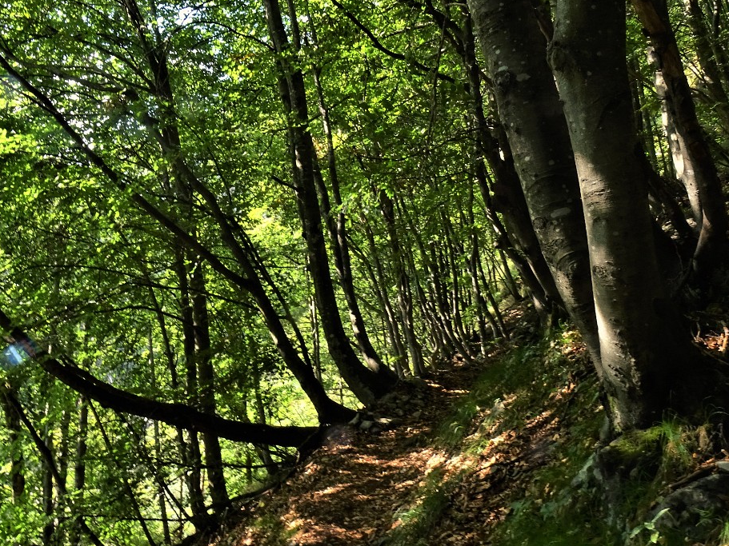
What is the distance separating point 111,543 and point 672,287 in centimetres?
951

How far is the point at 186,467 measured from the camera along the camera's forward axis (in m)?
9.51

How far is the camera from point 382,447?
8556mm

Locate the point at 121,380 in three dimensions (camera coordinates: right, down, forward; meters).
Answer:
(-4.00, 1.76, 10.12)

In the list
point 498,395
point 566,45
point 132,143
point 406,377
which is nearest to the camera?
point 566,45

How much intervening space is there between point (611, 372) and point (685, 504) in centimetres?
77

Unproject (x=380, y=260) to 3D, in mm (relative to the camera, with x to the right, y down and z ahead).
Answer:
(397, -347, 16030)

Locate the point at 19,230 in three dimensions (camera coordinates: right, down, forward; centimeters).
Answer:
(-550, -68, 965)

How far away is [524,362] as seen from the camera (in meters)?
7.94

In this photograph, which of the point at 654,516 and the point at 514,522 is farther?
the point at 514,522

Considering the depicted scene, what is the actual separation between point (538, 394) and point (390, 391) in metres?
4.06

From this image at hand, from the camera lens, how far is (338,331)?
9751mm

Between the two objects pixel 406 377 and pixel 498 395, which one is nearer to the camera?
pixel 498 395

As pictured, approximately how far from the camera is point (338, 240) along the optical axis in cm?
992

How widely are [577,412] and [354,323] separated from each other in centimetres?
558

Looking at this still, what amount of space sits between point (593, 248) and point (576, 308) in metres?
0.59

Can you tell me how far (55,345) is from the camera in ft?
26.3

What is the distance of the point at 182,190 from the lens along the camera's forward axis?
9.75m

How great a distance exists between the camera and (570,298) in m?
3.76

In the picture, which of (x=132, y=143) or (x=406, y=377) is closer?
(x=132, y=143)

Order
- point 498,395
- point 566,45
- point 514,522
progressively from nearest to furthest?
1. point 566,45
2. point 514,522
3. point 498,395

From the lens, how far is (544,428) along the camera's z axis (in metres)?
5.49

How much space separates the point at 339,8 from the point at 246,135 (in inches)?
139
